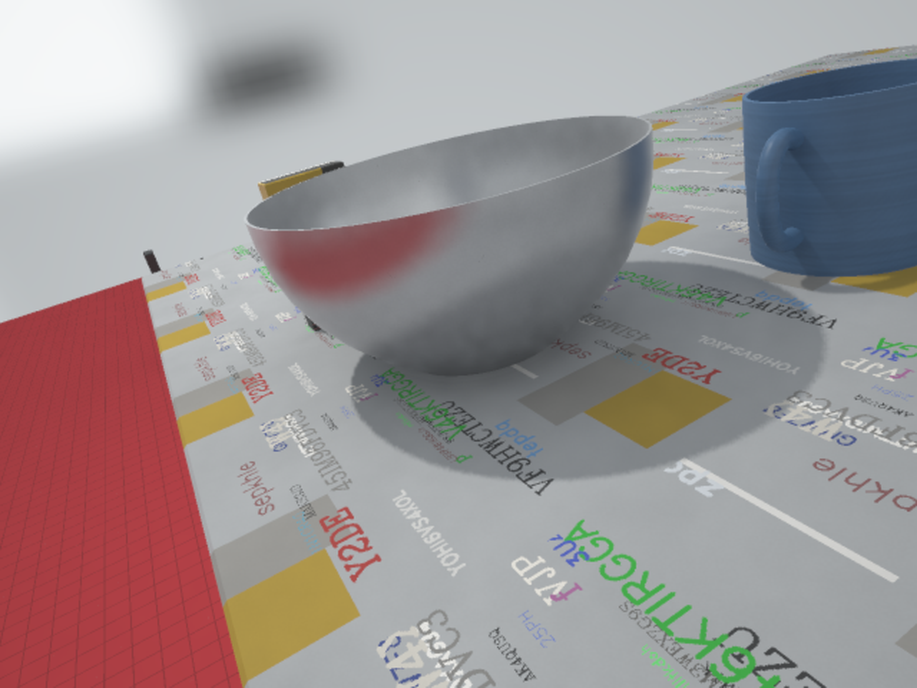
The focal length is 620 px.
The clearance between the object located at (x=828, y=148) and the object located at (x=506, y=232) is 50 millimetres.
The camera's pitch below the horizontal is 25 deg.
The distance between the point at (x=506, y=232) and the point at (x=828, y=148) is 177 millimetres.
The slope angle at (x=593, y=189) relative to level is 88 deg.
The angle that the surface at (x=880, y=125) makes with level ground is 90 deg.
